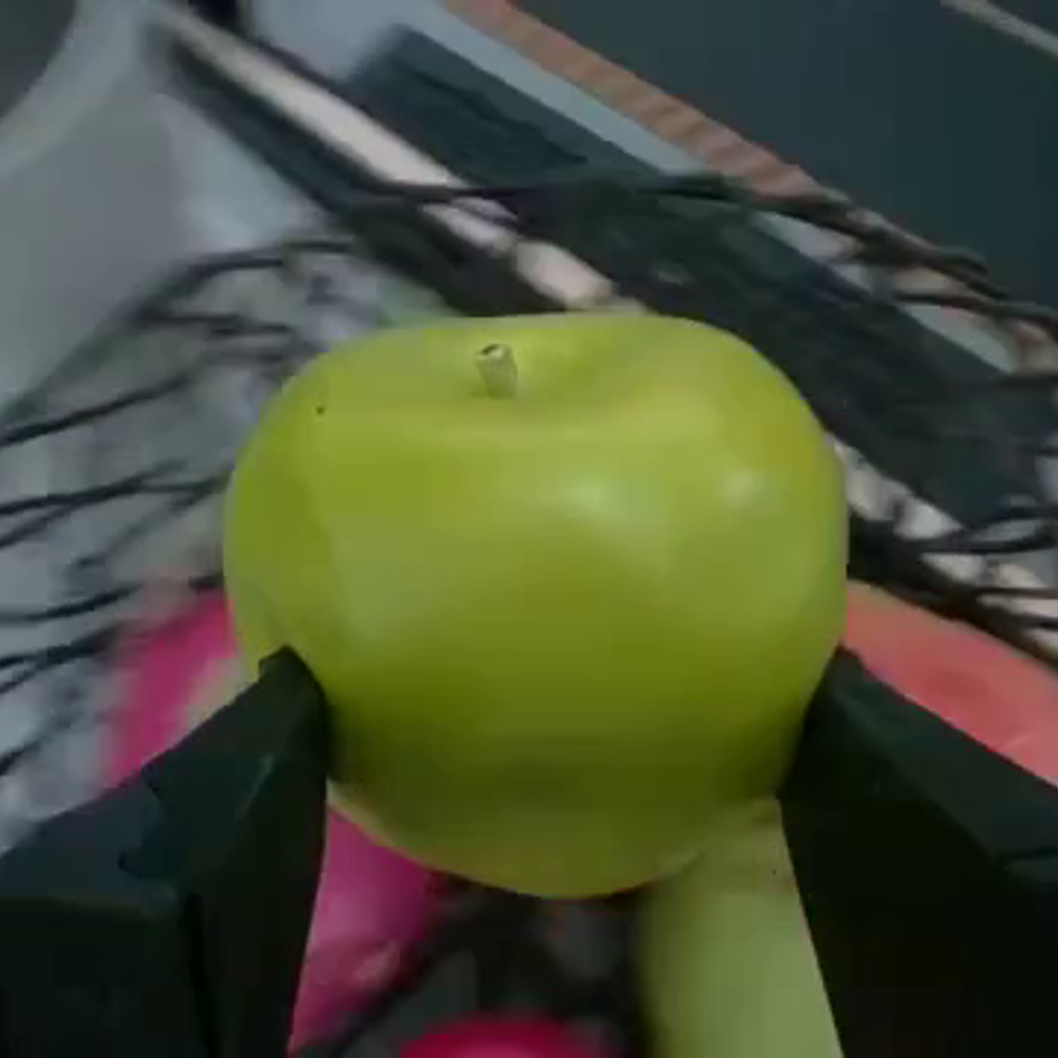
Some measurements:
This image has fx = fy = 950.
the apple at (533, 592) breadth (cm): 6.2
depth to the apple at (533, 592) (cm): 8.3
